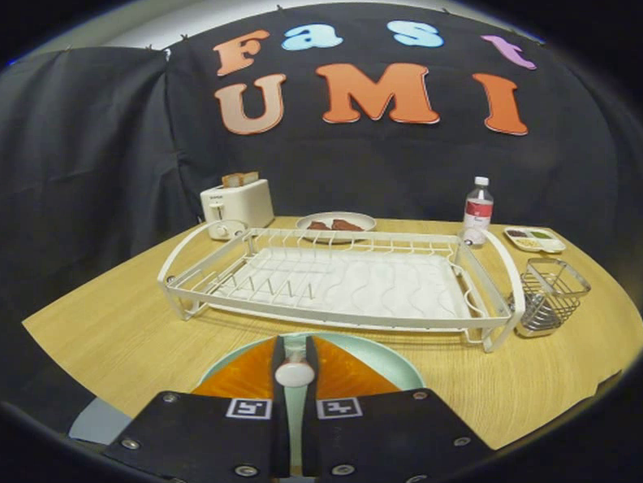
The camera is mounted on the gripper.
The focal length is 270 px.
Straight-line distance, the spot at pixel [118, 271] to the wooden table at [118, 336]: 29.9 centimetres.
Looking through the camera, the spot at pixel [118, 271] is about 49.8 centimetres away.
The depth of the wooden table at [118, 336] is 28.0 centimetres.
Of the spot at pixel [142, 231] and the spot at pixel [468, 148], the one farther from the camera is the spot at pixel [142, 231].
